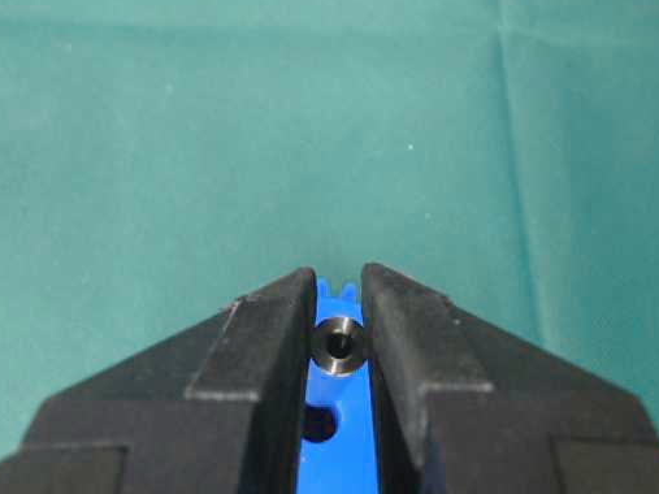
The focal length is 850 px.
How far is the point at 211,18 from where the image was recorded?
0.317 metres

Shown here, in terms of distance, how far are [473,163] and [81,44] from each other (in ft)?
0.491

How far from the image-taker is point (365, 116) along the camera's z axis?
30.8 cm

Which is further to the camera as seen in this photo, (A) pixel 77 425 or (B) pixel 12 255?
(B) pixel 12 255

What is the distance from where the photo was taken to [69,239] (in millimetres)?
286

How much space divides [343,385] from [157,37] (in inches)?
6.09

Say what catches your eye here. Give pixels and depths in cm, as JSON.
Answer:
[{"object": "shaft", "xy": [339, 343], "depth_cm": 16.4}, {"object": "gear", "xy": [339, 482], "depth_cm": 22.9}]

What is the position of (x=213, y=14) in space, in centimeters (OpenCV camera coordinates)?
(-4.3, -8.7, 31.8)

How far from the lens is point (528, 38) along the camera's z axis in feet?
1.061

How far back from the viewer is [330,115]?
30.7 cm

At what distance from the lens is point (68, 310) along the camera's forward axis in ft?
0.911

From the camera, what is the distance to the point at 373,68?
0.315 m

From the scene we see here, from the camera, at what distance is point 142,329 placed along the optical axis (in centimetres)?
27.7

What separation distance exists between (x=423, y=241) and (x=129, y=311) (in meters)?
0.102

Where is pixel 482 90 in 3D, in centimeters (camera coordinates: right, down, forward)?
(5.7, -5.8, 31.5)

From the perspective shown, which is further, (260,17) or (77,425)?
(260,17)

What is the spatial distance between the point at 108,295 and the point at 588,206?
0.558 ft

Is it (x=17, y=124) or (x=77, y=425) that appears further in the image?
(x=17, y=124)
